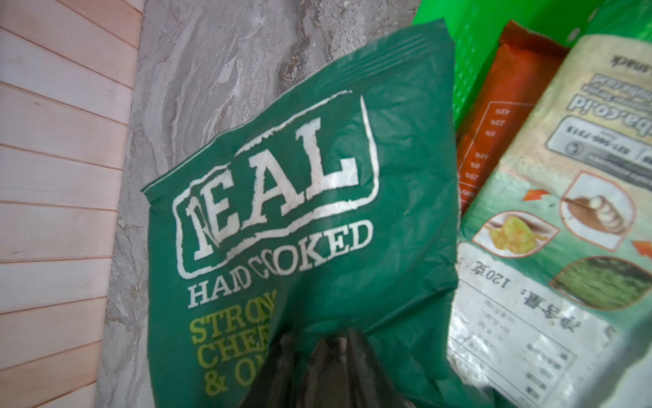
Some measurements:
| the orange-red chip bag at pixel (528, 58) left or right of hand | right |
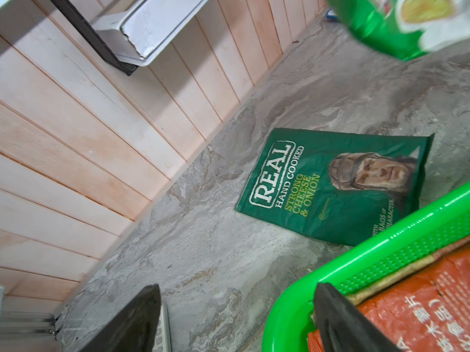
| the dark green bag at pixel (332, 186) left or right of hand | right |
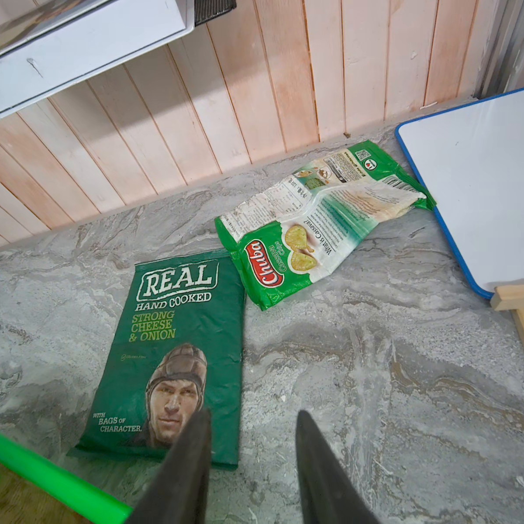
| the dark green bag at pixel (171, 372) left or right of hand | left |
